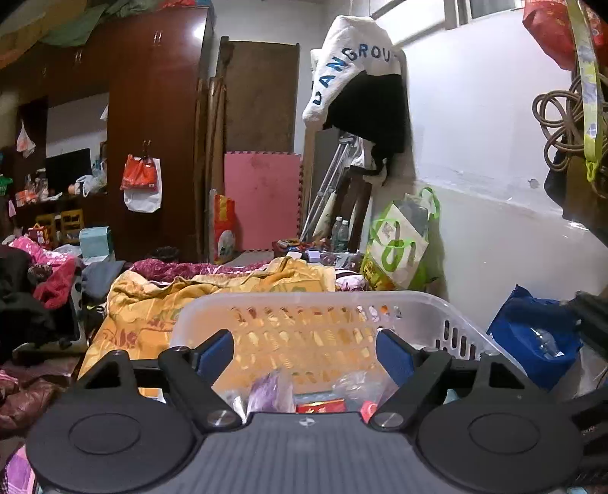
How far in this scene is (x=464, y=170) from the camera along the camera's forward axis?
0.834m

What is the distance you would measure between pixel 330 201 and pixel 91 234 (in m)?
1.909

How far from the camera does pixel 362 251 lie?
4.901 ft

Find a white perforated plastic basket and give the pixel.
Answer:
(304, 300)

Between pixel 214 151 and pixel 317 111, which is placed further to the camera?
pixel 214 151

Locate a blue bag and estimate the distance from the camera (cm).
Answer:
(532, 338), 48.7 cm

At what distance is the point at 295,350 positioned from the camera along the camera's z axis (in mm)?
293

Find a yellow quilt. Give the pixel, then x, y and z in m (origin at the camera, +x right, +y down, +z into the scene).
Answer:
[152,304], at (-0.538, 0.123, 0.899)

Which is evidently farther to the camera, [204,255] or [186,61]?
[204,255]

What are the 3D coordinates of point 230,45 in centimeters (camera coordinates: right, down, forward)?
(-70.7, -216.9, 202.5)

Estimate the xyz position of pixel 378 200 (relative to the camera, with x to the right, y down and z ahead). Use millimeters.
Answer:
(393, -367, 1434)

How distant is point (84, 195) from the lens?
180.8cm

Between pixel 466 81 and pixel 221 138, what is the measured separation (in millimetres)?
2127

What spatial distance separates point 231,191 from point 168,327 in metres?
1.971

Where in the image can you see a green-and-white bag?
[399, 243]

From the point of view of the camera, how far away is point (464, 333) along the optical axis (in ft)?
0.868

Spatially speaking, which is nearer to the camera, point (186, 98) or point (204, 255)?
point (186, 98)

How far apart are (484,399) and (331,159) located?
2325mm

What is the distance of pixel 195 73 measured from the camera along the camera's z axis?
1687 mm

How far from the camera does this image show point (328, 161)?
222.8cm

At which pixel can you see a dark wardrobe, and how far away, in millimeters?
(152, 114), 1732 millimeters

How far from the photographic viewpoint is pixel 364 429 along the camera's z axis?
5.6 centimetres
